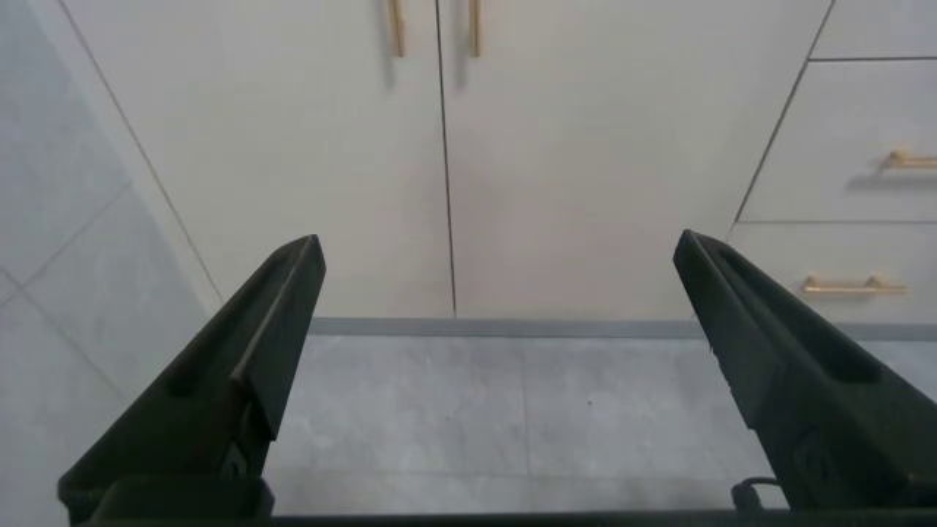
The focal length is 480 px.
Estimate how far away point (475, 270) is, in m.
0.758
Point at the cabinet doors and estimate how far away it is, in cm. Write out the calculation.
Pixel: (587, 147)
Opposite edges: (451, 160), (757, 160)
Span in the image = 757 − 451 = 306 px
Actual span ≈ 39.4 cm
Distance from the camera = focal length × actual span / span in the image = 480 × 39.4 / 306 = 61.8 cm
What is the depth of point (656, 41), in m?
0.519
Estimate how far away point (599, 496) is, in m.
0.717
